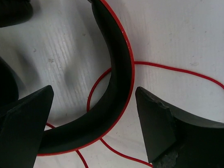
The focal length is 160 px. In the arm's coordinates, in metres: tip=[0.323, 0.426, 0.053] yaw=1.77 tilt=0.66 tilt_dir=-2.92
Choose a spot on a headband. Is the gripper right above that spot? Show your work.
Headband: pixel (119, 65)
Spot straight below the gripper: (95, 80)
Error right in the image ≈ 0.023 m
Error up in the image ≈ 0.023 m
Image right, in the arm's axes = (cos(yaw), sin(yaw)) = (cos(1.77), sin(1.77)) = (-0.198, 0.980)
Image up, in the arm's axes = (-sin(yaw), cos(yaw)) = (-0.980, -0.198)
Move = error right × image right + error up × image up = 0.023 × (-0.198, 0.980) + 0.023 × (-0.980, -0.198) = (-0.027, 0.018) m
New position = tip + move = (0.323, 0.426) + (-0.027, 0.018) = (0.296, 0.444) m
Distance to move = √((-0.027)² + 0.018²) = 0.032 m
Lined up (within 0.02 m)? 0.032 ≥ 0.02, so no
